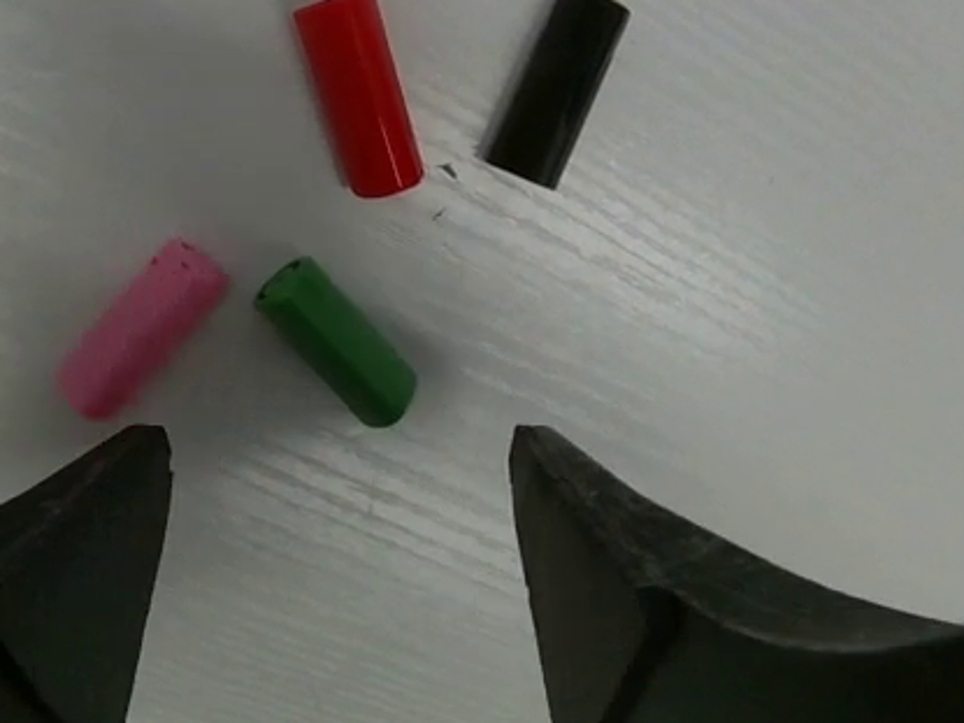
**Estimate the distance from the fingertips to the red cap seen at (344,38). Measure in centimeters. Roughly is fine.**
Approximately 6 cm

**Is the pink cap seen at (173,296) leftward or rightward of the gripper?**
Left

**please estimate depth for the small green pen cap seen at (307,308)
Measure in centimeters. Roughly is fine.**
Approximately 15 cm

